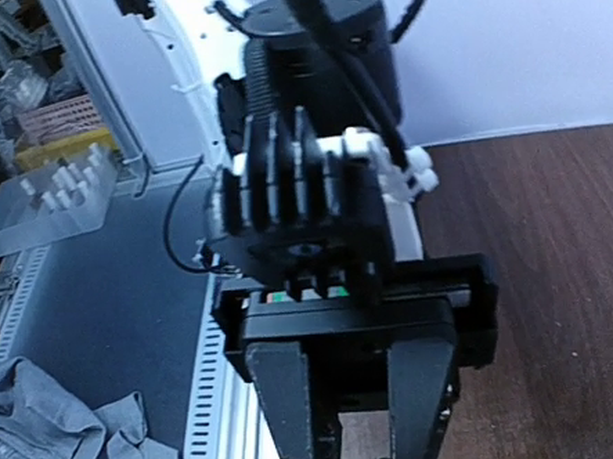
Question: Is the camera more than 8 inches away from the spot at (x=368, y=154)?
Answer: No.

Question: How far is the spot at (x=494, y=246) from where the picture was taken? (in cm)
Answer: 53.3

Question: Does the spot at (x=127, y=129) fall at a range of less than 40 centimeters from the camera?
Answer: No.

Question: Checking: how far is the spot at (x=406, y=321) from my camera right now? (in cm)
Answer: 14.2

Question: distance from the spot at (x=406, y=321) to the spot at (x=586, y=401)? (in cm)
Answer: 36.7

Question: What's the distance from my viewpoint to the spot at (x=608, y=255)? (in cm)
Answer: 47.9

